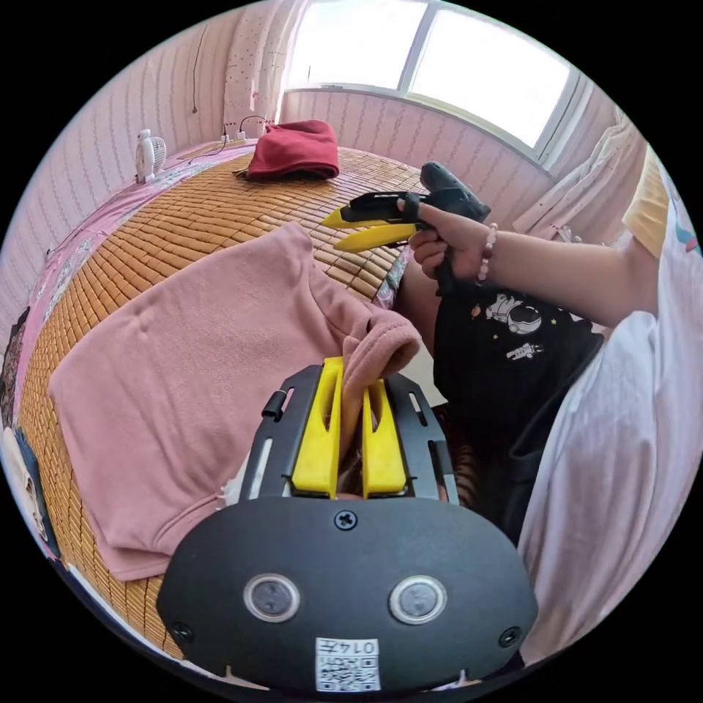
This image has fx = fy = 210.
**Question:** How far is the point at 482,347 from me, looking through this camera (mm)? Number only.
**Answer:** 218

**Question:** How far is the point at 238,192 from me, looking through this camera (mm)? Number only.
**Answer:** 373

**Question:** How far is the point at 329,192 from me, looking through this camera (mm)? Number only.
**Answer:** 410

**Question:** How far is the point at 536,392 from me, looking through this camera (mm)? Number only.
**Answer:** 155

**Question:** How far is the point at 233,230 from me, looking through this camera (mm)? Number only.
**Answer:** 301

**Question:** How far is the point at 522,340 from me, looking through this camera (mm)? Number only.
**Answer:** 177

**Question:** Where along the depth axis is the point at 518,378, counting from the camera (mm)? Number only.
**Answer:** 175

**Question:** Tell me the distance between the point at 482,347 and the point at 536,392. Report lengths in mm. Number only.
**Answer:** 83

